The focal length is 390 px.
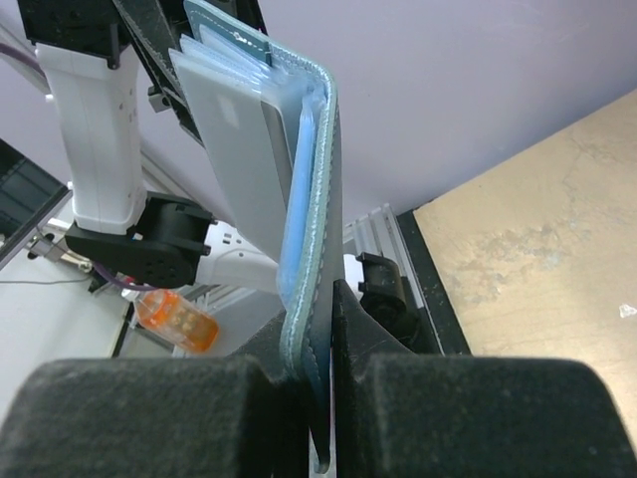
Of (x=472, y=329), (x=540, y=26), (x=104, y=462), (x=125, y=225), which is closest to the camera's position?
(x=104, y=462)

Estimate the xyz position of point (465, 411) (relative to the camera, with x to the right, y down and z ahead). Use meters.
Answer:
(0.011, 0.014, 0.032)

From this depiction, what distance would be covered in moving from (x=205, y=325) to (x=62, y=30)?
648mm

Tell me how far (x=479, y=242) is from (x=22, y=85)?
84.9cm

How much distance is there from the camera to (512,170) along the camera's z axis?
66.6 centimetres

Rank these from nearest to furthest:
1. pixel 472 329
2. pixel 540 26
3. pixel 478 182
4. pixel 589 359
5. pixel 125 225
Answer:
pixel 125 225 → pixel 589 359 → pixel 472 329 → pixel 540 26 → pixel 478 182

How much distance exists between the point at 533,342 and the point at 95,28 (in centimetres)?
53.6

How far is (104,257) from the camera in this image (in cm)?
39.8

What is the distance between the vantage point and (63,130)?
0.320m

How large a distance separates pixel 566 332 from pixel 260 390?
0.521 m

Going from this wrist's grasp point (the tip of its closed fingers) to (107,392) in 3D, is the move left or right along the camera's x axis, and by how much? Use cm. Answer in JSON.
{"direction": "left", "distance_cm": 1.7}

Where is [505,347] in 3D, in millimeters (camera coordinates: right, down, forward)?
(228, 130, 492)

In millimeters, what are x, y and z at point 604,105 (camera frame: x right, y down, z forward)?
(472, -235, 651)

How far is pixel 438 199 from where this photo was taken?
2.388 ft

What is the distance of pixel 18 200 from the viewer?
2.423 m

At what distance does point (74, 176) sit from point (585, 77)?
74.0 cm

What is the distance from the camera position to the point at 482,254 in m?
0.598

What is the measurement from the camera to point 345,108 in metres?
0.651

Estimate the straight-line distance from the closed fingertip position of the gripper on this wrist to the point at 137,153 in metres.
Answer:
0.296

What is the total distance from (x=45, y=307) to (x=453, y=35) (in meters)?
2.688

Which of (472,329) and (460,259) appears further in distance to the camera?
(460,259)

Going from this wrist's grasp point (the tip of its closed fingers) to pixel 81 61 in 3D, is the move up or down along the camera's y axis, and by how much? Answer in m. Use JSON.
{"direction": "up", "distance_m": 0.147}

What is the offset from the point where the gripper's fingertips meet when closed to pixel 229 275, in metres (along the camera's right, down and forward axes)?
(-0.108, 0.020, 0.296)

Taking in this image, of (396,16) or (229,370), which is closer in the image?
(229,370)

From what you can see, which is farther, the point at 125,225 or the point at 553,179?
the point at 553,179

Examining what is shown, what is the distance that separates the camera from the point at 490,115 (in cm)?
66.3

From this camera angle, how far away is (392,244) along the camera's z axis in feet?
2.366
